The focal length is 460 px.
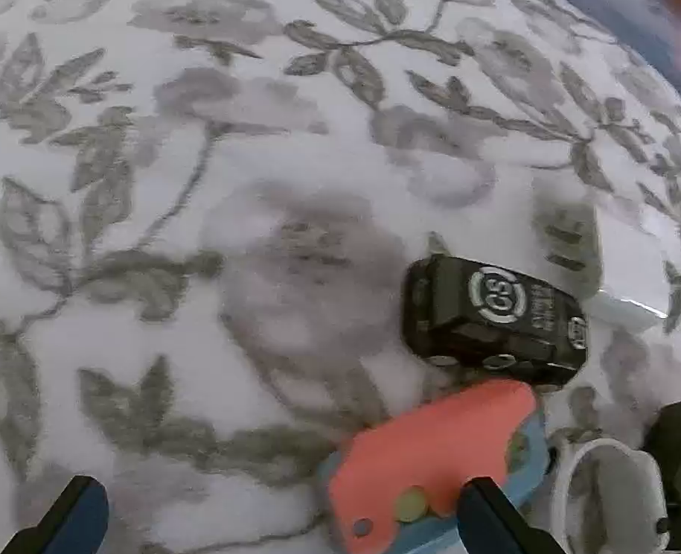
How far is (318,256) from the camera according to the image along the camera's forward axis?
151 millimetres

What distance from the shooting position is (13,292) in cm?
12.4

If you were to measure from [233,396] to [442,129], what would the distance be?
0.459 feet

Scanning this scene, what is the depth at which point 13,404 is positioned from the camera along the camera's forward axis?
11.0cm

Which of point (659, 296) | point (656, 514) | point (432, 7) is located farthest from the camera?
point (432, 7)

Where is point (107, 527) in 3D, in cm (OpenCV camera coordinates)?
(-6.6, 7.0, 10.3)

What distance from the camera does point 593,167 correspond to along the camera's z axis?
0.683 feet

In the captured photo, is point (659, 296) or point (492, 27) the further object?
point (492, 27)

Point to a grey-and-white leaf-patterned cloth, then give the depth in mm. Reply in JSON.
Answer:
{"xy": [103, 231], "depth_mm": 139}

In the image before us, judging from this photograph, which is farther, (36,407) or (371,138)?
(371,138)

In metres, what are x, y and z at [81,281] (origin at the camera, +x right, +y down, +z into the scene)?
(-0.083, -0.001, 0.131)

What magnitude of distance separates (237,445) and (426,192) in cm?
11.0

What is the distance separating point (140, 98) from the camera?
165 mm

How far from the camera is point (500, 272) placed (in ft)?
0.441

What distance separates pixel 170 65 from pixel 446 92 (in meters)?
0.124

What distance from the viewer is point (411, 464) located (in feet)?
0.367

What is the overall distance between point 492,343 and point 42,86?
8.19 inches

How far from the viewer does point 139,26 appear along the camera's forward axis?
18.5cm
